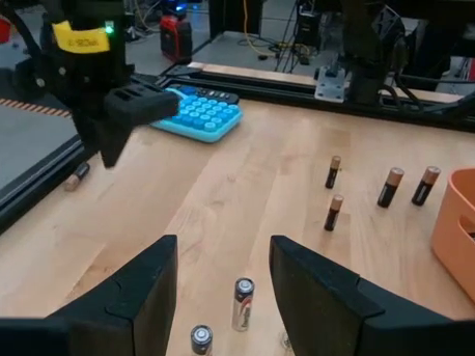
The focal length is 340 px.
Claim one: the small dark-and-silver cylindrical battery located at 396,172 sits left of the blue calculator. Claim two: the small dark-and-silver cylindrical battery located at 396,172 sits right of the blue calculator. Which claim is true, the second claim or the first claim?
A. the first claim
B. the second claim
B
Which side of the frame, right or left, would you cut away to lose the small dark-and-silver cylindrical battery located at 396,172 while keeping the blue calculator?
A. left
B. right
B
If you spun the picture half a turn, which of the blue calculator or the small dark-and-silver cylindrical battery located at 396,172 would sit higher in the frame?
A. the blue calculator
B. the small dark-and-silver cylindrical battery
B
